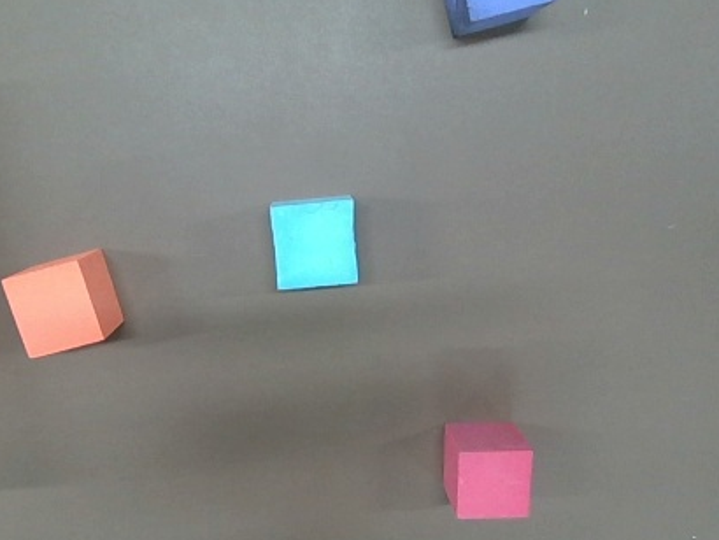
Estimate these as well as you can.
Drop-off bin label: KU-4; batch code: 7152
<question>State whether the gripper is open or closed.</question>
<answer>The gripper isn't visible in this photo, so its state can't be told.</answer>
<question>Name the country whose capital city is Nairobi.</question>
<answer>Kenya</answer>
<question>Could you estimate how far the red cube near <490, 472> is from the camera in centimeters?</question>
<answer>52.8 cm.</answer>
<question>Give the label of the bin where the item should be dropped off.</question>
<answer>KU-4</answer>
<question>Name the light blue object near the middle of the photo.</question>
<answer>It is a light blue cube-shaped block.</answer>
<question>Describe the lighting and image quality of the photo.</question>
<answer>Soft, dim lighting; slightly blurry</answer>
